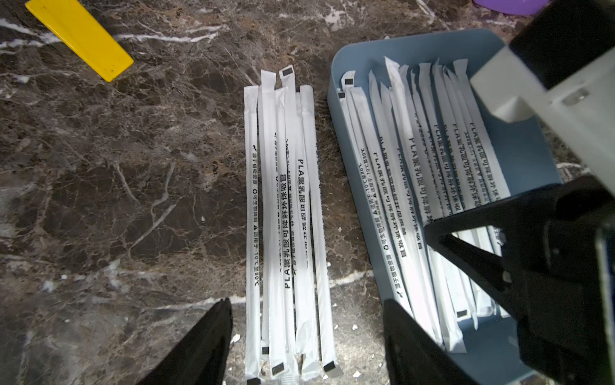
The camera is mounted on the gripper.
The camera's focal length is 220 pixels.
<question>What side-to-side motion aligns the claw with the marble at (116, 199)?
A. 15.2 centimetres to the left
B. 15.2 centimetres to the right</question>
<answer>A.</answer>
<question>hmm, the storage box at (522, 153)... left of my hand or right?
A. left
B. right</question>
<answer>B.</answer>
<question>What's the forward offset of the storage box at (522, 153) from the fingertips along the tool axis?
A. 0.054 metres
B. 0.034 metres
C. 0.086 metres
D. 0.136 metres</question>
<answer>D.</answer>
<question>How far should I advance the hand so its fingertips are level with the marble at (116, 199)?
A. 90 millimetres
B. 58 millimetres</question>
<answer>A.</answer>
